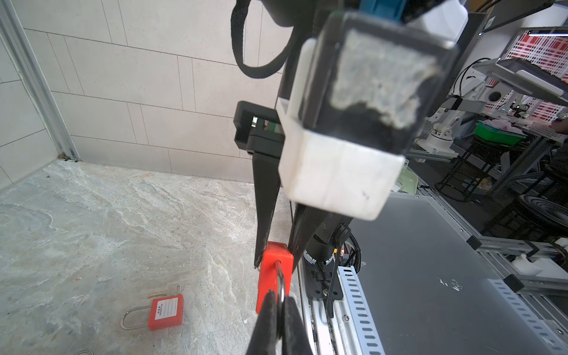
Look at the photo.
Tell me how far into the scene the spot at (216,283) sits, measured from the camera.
The spot at (216,283) sits about 38.3 cm away.
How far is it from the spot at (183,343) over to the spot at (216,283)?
Around 9.7 cm, point to point.
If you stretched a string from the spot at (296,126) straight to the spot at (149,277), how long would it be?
Somewhere around 43.6 cm.
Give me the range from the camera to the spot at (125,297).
The spot at (125,297) sits about 34.2 cm away.
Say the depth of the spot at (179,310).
It's about 32.1 cm away.
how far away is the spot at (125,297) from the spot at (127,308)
approx 2.0 cm
